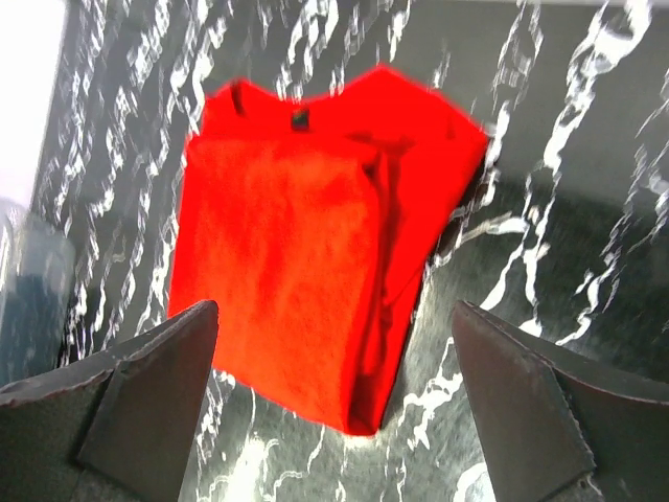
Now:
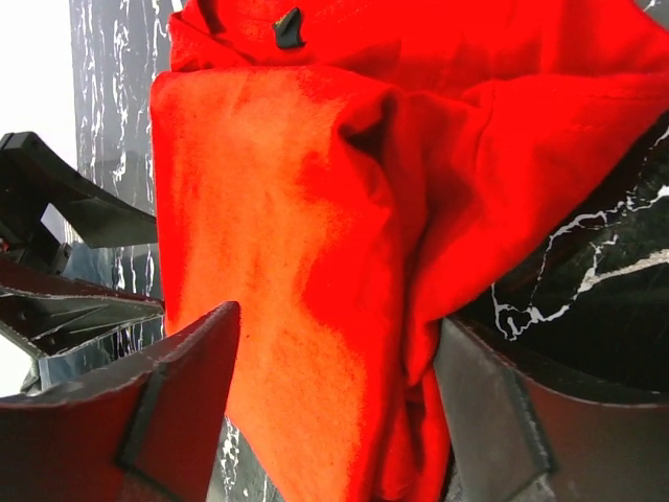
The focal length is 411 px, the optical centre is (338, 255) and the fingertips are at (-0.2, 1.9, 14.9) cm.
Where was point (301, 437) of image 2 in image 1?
[306, 352]
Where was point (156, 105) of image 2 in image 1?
[193, 154]
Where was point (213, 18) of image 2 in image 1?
[241, 108]
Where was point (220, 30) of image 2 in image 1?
[245, 116]
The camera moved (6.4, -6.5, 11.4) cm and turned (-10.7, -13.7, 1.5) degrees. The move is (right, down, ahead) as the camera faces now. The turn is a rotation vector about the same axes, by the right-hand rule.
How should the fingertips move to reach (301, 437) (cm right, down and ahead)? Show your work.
Same point in image 1: (306, 352)
Lens distortion: small
With the camera's turn undone = (306, 352) rotated by (10.7, 13.7, -1.5) degrees = (406, 273)
Shift in y = 273 - 437 = -164 px
Pixels from centre = 273 - 255 = 18 px
Depth = (focal length * move down - pixels from centre * move ahead) / shift = (411 * (-6.5) - 18 * 11.4) / (-164) = (-2671.5 - 205.2) / (-164) = -2876.7 / (-164) = 17.5 cm
Right of the camera = (x - centre x) * depth / focal length = (301 - 338) * 17.5 / 411 = -1.6 cm
Down from the camera = (y - centre y) * depth / focal length = (437 - 255) * 17.5 / 411 = 7.7 cm
From the fingertips = (right, down, depth) - fingertips = (-1.6, 7.7, 17.5) - (-0.2, 1.9, 14.9) = (-1.4, 5.8, 2.6) cm
Between the fingers? no
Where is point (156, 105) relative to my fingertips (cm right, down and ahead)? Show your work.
Same point in image 1: (193, 154)
Lens distortion: small
With the camera's turn undone = (193, 154) rotated by (10.7, 13.7, -1.5) degrees = (288, 78)
Shift in x = 288 - 156 = 132 px
Pixels from centre = 288 - 338 = -50 px
Depth = (focal length * move right - pixels from centre * move ahead) / shift = (411 * 6.4 - (-50) * 11.4) / 132 = (2630.4 - (-570)) / 132 = 3200.4 / 132 = 24.2 cm
Right of the camera ≈ -10.9 cm
Down from the camera ≈ -9.0 cm
From the fingertips = (right, down, depth) - fingertips = (-10.9, -9.0, 24.2) - (-0.2, 1.9, 14.9) = (-10.7, -10.9, 9.3) cm
Between the fingers? no
